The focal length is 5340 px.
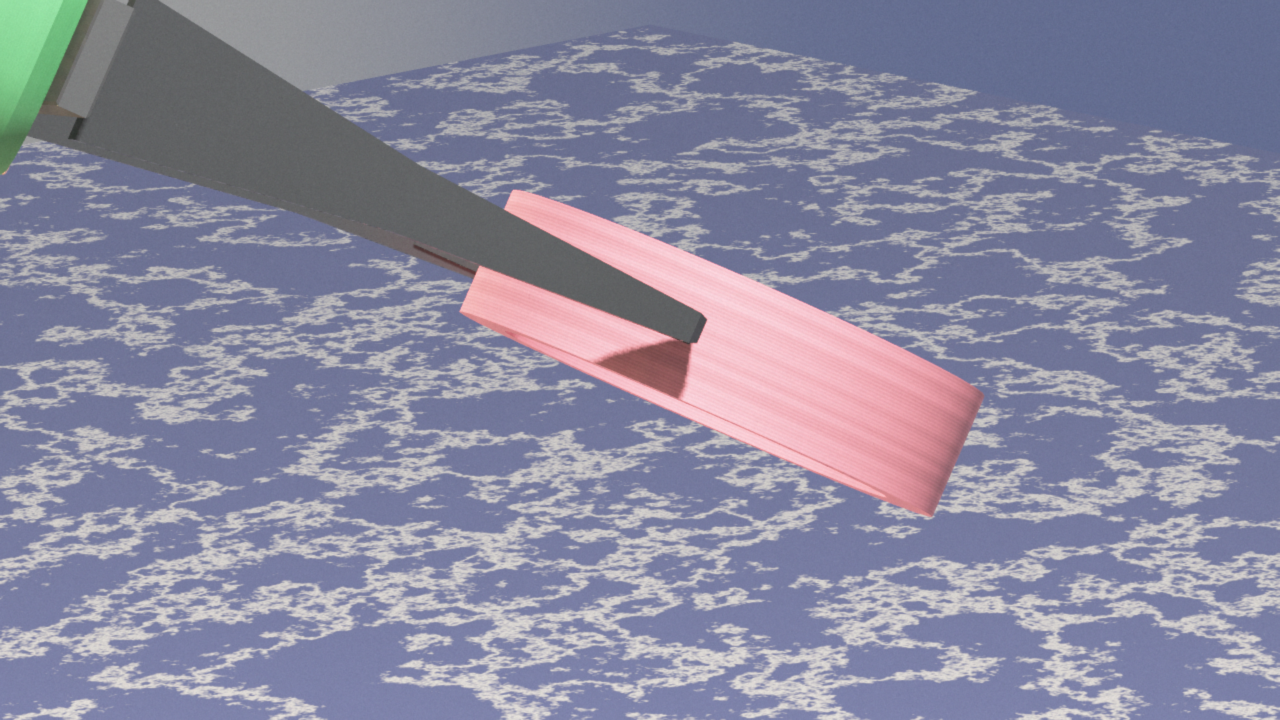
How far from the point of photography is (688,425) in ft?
16.39

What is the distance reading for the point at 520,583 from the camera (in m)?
4.53

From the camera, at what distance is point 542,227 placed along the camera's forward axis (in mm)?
947

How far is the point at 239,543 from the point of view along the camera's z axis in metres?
4.68

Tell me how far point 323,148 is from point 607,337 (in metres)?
0.07

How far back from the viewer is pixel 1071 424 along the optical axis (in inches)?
194.57

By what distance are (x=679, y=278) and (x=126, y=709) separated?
335.3cm

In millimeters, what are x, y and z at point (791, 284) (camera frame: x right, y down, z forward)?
(156, -78, 5509)

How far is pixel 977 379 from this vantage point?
16.771ft

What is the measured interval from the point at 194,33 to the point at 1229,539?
12.218 feet

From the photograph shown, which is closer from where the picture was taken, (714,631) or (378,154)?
(378,154)

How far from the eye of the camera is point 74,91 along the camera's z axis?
0.88m

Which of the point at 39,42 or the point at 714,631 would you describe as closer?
the point at 39,42

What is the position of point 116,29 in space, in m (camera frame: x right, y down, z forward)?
(-0.086, -0.055, 0.882)

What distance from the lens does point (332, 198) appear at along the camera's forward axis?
90.1cm

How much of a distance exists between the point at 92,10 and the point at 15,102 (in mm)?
22

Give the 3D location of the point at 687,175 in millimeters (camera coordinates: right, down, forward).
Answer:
(54, -208, 6025)

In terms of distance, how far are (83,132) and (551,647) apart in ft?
11.40

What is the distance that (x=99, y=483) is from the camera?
4888mm

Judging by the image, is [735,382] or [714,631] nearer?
[735,382]

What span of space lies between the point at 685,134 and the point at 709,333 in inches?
209.27
